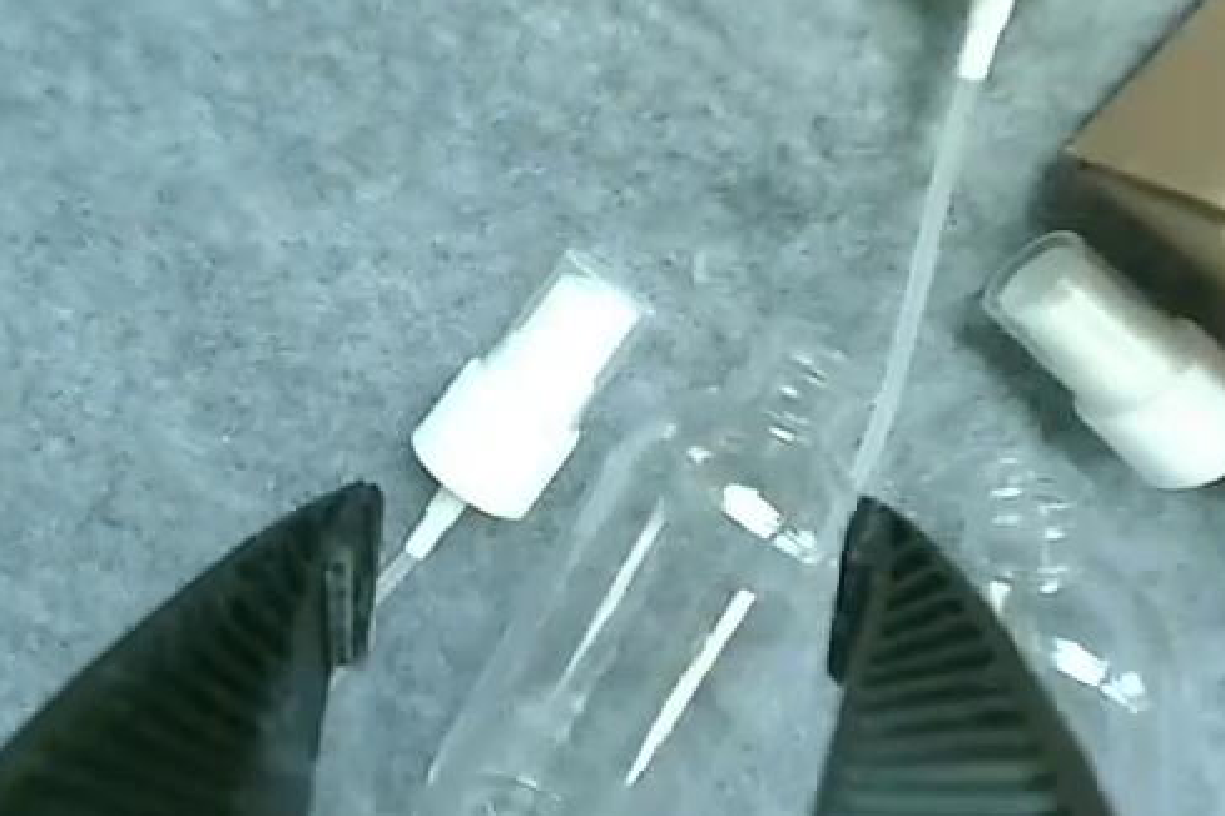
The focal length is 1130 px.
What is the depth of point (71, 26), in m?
0.18
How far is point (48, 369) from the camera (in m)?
0.20
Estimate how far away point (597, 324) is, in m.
0.18
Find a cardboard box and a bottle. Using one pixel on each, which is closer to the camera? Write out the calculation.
Cardboard box: at (1171, 148), depth ≈ 15.0 cm
Bottle: at (647, 642), depth ≈ 20.9 cm
Depths: 15.0 < 20.9
Closer to the camera: cardboard box
